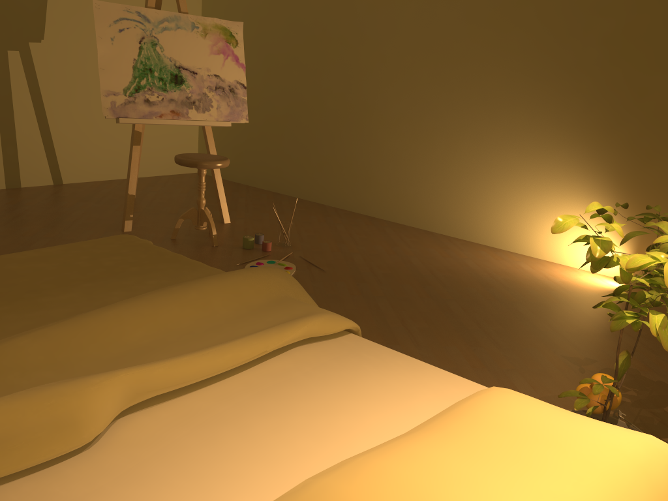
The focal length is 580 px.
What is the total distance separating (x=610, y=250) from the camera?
1230 millimetres

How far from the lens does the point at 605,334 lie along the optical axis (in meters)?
2.91

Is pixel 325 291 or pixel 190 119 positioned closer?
pixel 325 291

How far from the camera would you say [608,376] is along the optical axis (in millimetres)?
1585

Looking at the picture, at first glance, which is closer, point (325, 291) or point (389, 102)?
point (325, 291)

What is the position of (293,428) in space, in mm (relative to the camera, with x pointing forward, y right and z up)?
(1229, -87, -379)

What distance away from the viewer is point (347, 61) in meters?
4.89

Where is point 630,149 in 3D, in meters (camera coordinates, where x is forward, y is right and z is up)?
(3.71, 1.90, 0.65)

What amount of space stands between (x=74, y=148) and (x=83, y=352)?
14.1 feet

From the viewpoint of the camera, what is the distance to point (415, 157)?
15.3 ft

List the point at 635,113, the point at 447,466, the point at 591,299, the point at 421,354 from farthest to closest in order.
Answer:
the point at 635,113
the point at 591,299
the point at 421,354
the point at 447,466

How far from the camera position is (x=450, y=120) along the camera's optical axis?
442 centimetres

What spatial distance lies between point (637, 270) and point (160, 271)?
4.72 feet

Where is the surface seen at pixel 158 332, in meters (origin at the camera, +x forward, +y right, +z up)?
(1.50, -0.46, -0.21)

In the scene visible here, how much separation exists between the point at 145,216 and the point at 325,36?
2174mm

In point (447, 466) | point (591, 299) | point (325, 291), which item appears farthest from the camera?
point (591, 299)

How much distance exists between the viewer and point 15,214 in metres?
4.02

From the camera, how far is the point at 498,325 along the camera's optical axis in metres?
2.91

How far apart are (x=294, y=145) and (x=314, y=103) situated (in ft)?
1.45

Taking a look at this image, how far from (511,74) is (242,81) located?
1.93 m

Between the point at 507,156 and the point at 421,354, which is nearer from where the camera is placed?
the point at 421,354

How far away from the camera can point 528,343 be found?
8.94 ft

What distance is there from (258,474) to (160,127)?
5.23 metres
